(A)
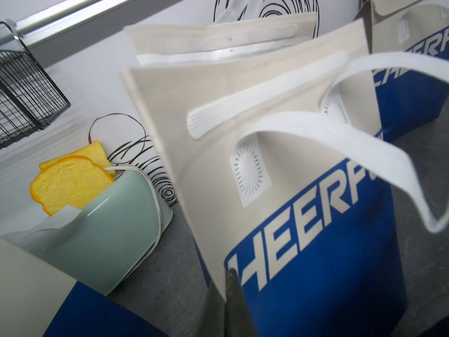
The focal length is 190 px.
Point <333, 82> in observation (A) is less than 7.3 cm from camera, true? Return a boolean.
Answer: false
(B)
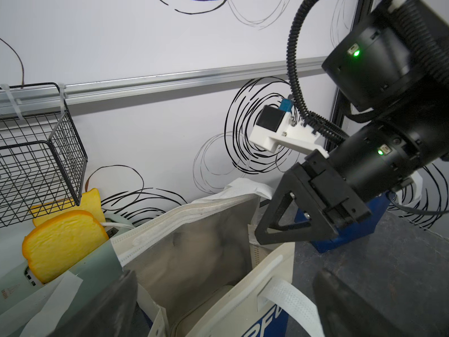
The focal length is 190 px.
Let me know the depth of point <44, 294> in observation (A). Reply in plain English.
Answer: That's 14.9 cm.
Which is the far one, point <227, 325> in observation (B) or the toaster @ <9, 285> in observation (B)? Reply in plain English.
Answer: Probably the toaster @ <9, 285> in observation (B).
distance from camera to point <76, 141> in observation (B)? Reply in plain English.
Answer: About 33.6 cm from the camera.
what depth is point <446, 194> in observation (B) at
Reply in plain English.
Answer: Close to 53.4 cm.
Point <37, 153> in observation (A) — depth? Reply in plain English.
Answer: It's about 39.8 cm away.
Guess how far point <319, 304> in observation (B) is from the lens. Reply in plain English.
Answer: Around 8.8 cm.
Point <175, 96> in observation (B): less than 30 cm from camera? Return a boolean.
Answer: false
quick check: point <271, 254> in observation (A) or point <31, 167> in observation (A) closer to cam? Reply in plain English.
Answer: The nearer one is point <271, 254> in observation (A).
